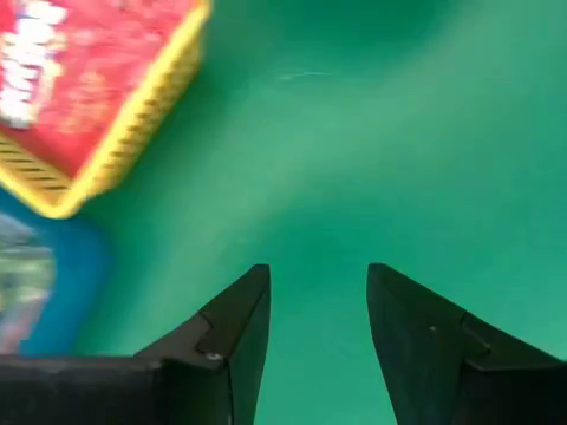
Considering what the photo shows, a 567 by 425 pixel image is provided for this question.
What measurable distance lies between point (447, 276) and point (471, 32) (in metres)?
0.13

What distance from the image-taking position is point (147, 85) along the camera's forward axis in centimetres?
15.5

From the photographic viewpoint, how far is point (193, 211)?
213 millimetres

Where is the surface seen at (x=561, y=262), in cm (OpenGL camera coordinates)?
(14.8, -2.7, -20.7)

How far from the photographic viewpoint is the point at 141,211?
0.703 feet

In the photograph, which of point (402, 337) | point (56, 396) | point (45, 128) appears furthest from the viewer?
point (45, 128)

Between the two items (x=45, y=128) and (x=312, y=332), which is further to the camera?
(x=312, y=332)

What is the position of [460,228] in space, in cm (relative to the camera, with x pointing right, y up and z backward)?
(9.5, -0.9, -20.9)

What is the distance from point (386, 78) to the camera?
0.684 ft

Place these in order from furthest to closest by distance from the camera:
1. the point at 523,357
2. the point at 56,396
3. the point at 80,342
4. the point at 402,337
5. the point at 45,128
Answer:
the point at 80,342, the point at 45,128, the point at 402,337, the point at 523,357, the point at 56,396

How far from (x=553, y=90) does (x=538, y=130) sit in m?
0.02

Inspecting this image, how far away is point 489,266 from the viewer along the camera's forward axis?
8.21 inches

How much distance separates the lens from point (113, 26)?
0.16 metres

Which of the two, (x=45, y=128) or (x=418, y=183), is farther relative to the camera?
(x=418, y=183)

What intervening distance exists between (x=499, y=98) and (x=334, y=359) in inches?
6.55

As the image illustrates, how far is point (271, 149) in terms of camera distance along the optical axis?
21.1cm

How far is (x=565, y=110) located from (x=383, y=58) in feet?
0.33

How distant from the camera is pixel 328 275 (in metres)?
0.21

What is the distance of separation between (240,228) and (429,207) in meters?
0.10

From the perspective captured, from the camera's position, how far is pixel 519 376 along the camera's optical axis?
4.7 cm

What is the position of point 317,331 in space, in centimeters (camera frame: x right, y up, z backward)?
(1.8, -6.6, -21.2)
